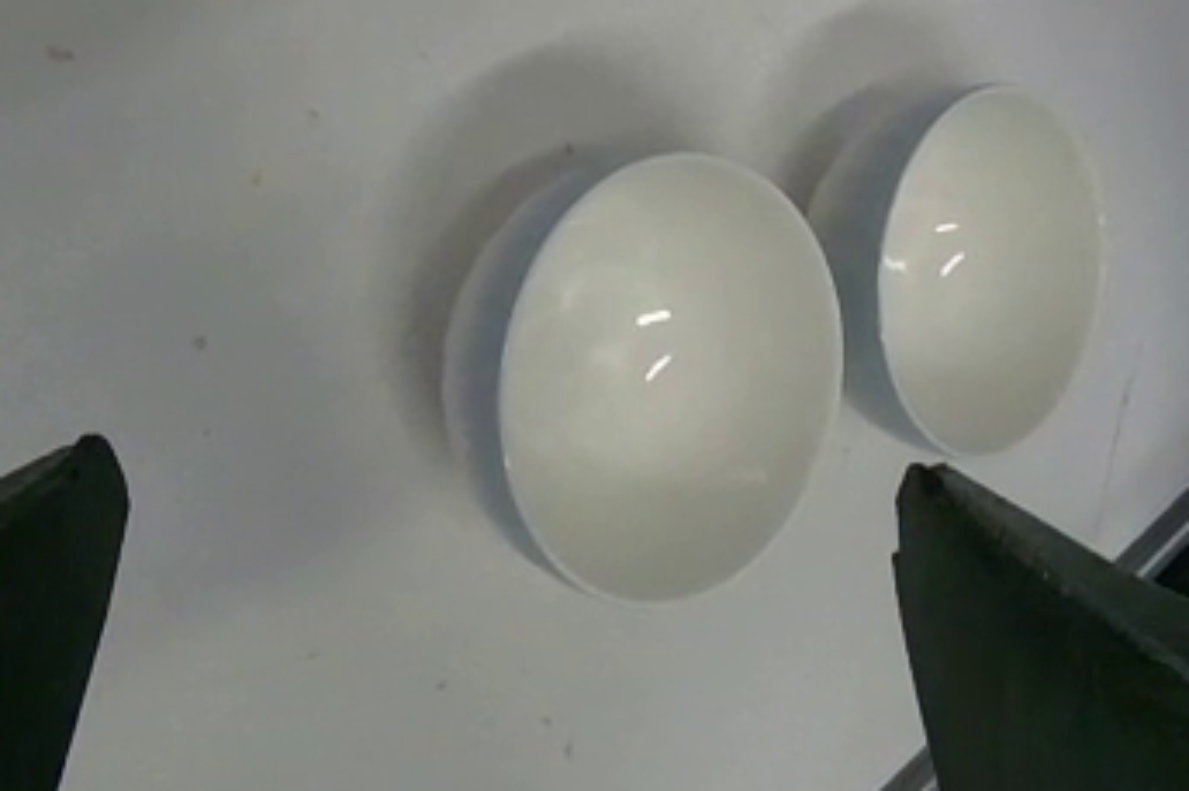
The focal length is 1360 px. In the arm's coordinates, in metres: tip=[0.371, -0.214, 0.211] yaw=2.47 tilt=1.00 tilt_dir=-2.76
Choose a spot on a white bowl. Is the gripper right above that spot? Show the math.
White bowl: at (644, 333)
Going straight down, the gripper lands at: (12, 354)
Gap right in the picture ≈ 0.175 m
Gap up in the picture ≈ 0.000 m
Picture right, in the arm's axes = (cos(yaw), sin(yaw)) = (cos(2.47), sin(2.47)) = (-0.783, 0.622)
Picture up, in the arm's axes = (-sin(yaw), cos(yaw)) = (-0.622, -0.783)
Move = gap right * picture right + gap up * picture up = 0.175 * (-0.783, 0.622) + 0.000 * (-0.622, -0.783) = (-0.137, 0.109) m
Goal = tip + move = (0.371, -0.214) + (-0.137, 0.109) = (0.234, -0.105) m
Length of the move = sqrt((-0.137)^2 + 0.109^2) = 0.175 m
Lined up (within 0.02 m)? 0.175 >= 0.02, so no
